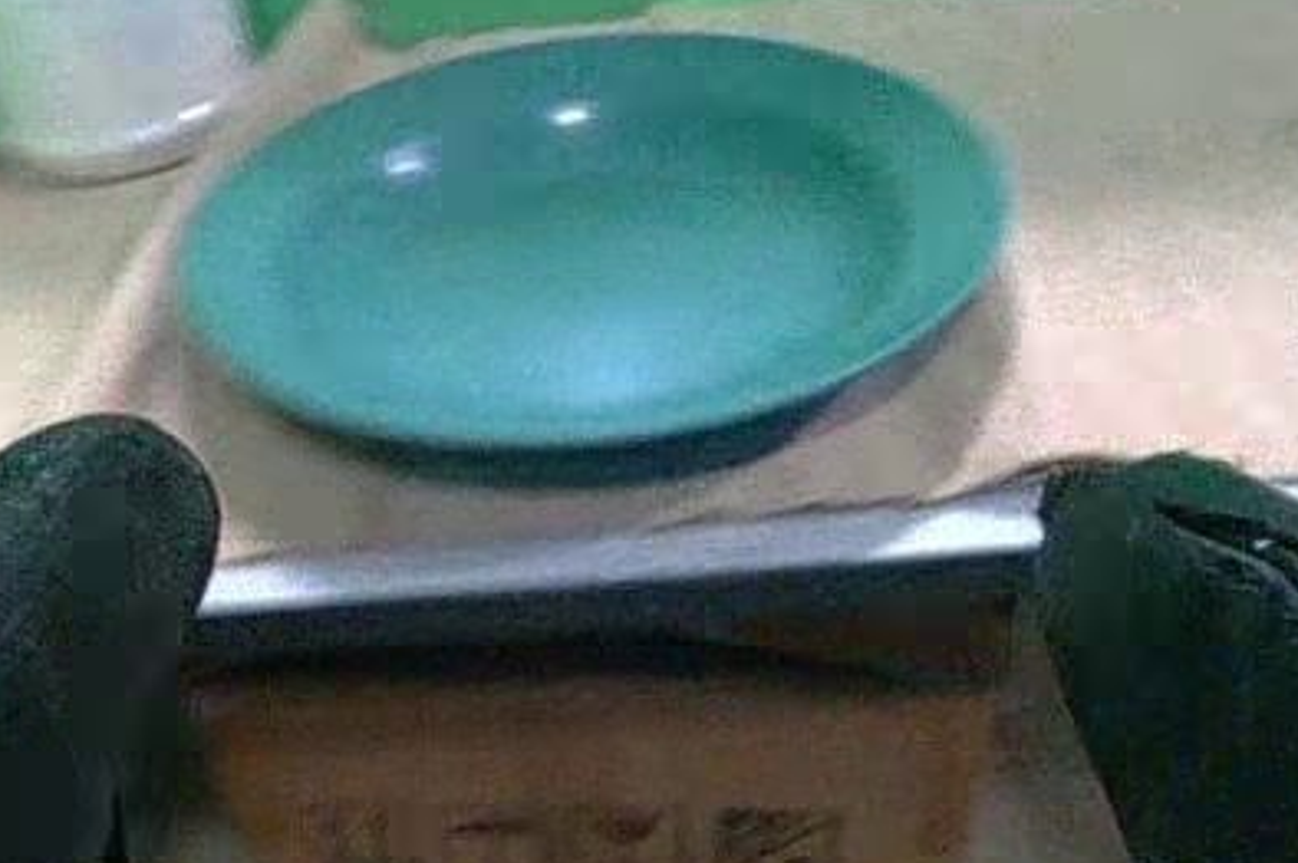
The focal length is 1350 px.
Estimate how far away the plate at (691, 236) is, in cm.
36.4
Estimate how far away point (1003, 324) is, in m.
0.348
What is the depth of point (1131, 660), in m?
0.087
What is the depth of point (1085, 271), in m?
0.364
